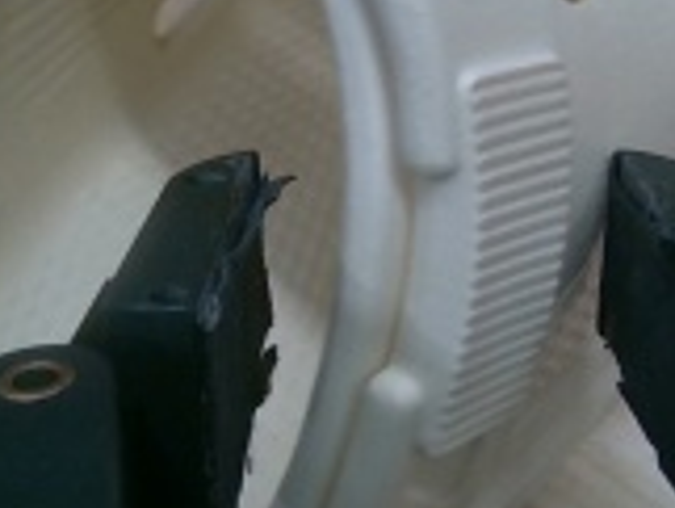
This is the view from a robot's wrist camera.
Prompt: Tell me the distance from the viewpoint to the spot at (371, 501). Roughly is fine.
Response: The picture puts the spot at (371, 501) at a depth of 0.10 m.

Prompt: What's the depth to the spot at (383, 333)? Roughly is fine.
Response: From the viewpoint of this photo, the spot at (383, 333) is 0.09 m away.

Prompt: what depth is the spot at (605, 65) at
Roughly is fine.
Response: The spot at (605, 65) sits 0.09 m from the camera.

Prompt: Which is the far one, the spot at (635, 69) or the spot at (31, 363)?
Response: Given the spot at (635, 69) and the spot at (31, 363), the farther one from the lens is the spot at (635, 69).

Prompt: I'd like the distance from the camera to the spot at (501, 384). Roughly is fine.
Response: The spot at (501, 384) lies at roughly 0.09 m from the camera.

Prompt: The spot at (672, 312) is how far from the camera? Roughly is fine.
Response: The spot at (672, 312) appears at a camera distance of 0.08 m.

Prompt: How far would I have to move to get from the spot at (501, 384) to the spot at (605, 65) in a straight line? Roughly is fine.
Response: Taking depth into account, the spot at (501, 384) and the spot at (605, 65) are 0.03 m apart.

